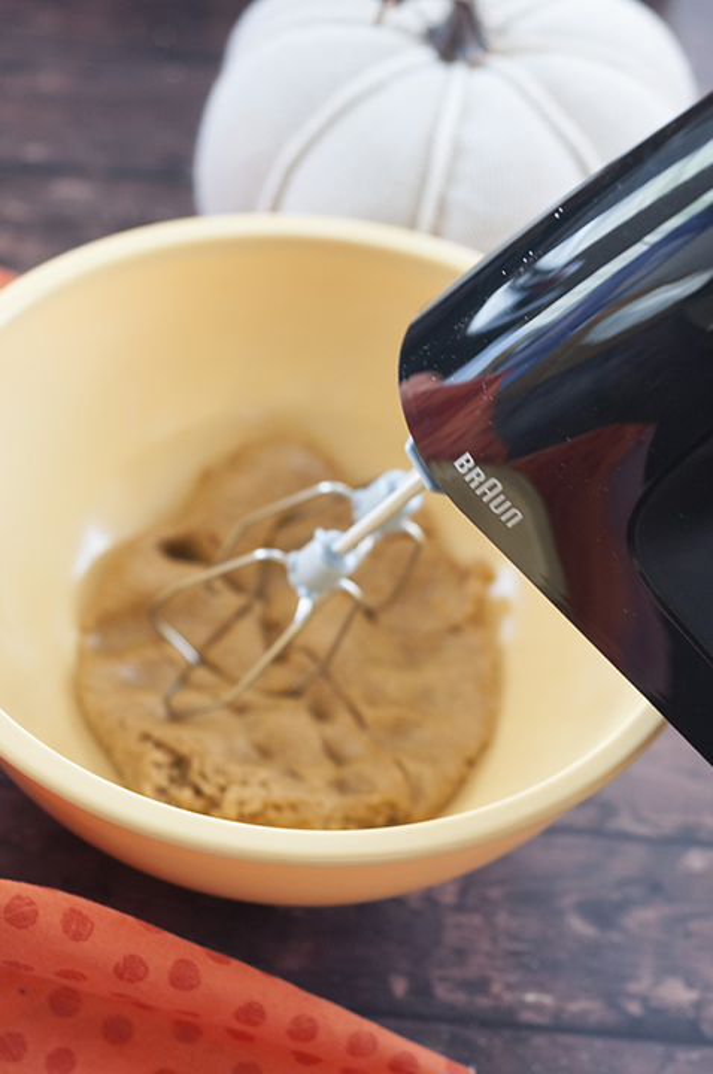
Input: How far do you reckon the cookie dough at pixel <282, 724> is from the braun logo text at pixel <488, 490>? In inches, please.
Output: roughly 5.8 in
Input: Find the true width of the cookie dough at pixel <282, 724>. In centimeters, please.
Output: roughly 15.2 cm
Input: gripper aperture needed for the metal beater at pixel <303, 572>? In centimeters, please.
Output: roughly 5.0 cm
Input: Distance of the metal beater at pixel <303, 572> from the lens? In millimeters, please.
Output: roughly 476 mm
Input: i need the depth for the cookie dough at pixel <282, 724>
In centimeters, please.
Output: roughly 49.0 cm
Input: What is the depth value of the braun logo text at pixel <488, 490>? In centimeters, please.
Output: roughly 38.2 cm
